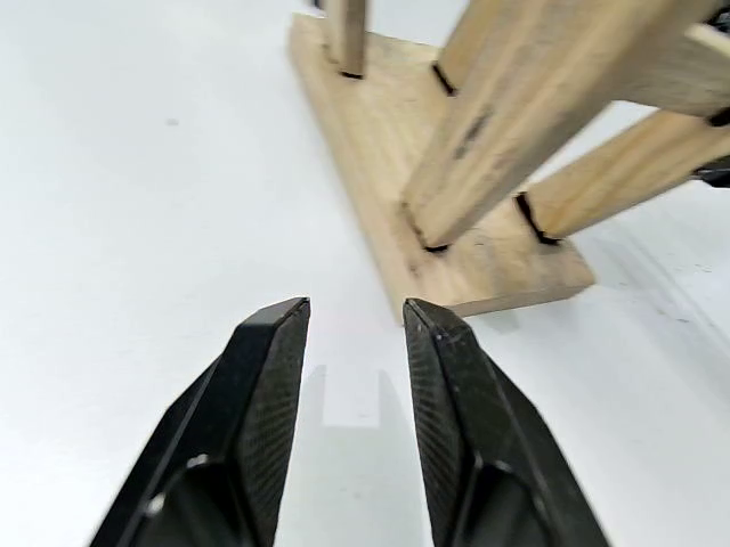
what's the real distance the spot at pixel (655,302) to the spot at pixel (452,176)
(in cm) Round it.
My estimate is 23cm.
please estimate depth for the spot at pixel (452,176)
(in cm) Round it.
It's 15cm away.
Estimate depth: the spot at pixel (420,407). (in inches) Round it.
Close to 3in.
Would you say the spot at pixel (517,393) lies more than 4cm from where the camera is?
yes
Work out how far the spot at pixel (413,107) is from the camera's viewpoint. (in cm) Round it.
Depth: 24cm.
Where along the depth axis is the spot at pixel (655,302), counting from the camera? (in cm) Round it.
Maybe 27cm.
